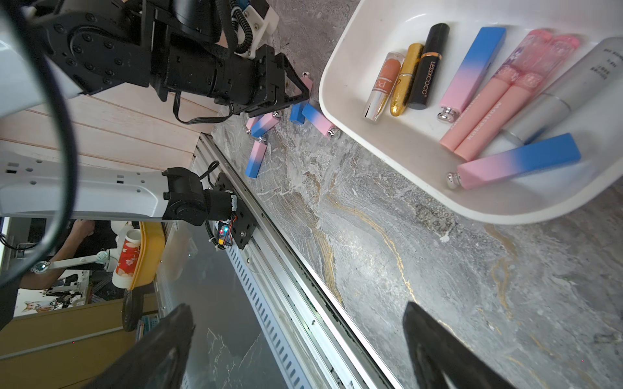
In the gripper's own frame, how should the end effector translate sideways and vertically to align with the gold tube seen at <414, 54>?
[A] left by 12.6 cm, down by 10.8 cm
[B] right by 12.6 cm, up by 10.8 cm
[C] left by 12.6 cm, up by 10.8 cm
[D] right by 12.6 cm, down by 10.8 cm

[B] right by 12.6 cm, up by 10.8 cm

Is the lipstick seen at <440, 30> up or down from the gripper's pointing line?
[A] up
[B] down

[A] up

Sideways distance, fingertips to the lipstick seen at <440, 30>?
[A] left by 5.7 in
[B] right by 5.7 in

[B] right by 5.7 in

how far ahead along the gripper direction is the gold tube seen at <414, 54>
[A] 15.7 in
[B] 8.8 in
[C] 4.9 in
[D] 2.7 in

[B] 8.8 in

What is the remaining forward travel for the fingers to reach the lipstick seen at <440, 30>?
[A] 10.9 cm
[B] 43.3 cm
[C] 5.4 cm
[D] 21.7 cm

[D] 21.7 cm

